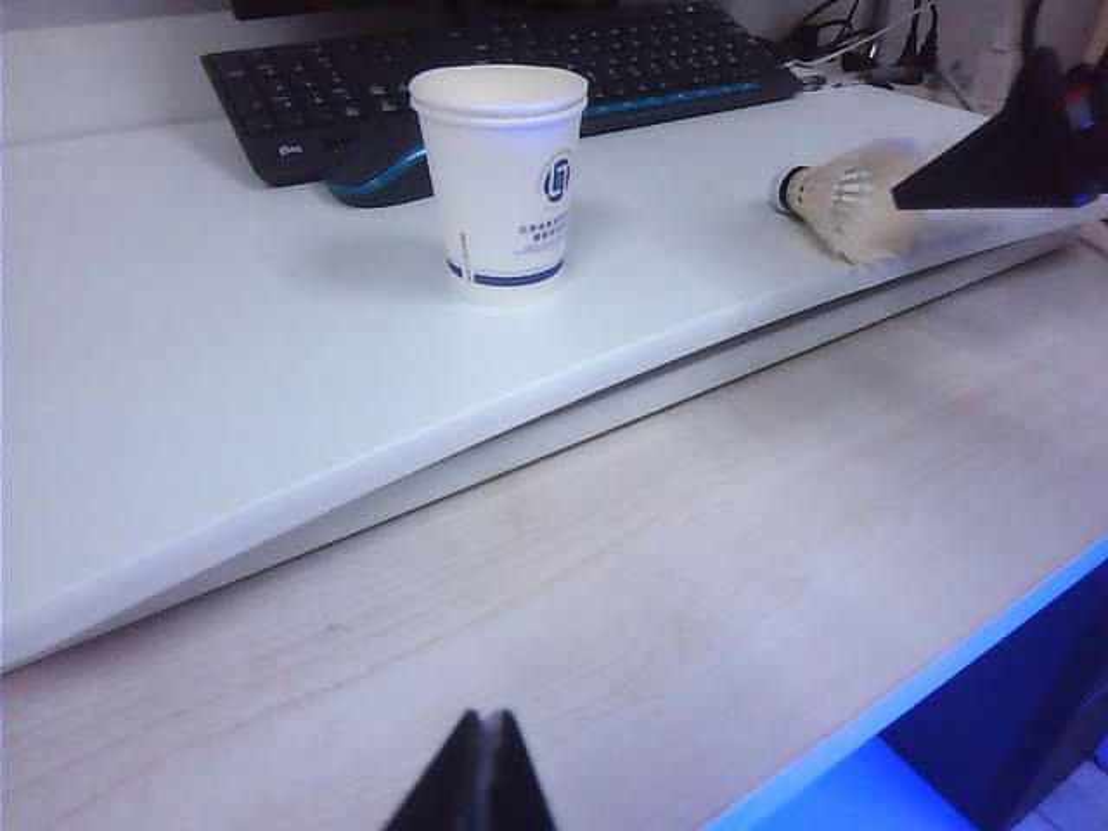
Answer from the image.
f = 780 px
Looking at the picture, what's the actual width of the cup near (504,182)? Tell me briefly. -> My estimate is 6 cm.
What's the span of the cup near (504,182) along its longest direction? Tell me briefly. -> I'd put the cup near (504,182) at 9 cm.
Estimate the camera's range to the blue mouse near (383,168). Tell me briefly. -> Roughly 44 cm from the viewpoint.
